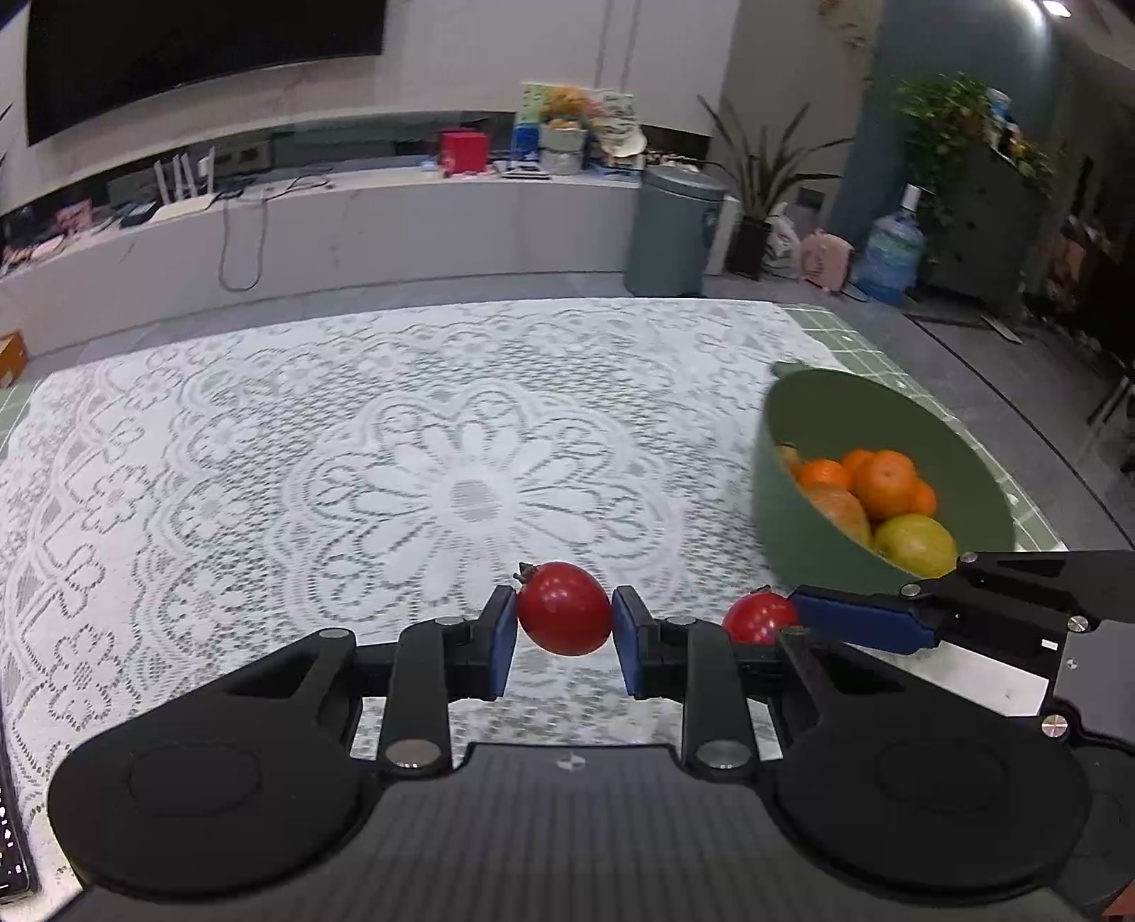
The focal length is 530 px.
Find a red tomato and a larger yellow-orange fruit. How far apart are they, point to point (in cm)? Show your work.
Red tomato: at (561, 603), depth: about 14.4 cm
Larger yellow-orange fruit: at (837, 497), depth: about 28.7 cm
Offset in the image plane: about 16.4 cm
Depth offset = 28.7 - 14.4 = 14.3 cm
Distance = sqrt(offset in the image plane^2 + depth offset^2) = sqrt(16.4^2 + 14.3^2) = 21.8 cm
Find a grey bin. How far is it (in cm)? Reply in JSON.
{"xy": [679, 206], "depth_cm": 135.1}
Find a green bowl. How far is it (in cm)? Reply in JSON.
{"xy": [821, 411], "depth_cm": 36.6}
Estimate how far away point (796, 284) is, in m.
1.96
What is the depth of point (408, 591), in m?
0.28
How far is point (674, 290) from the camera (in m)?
1.54
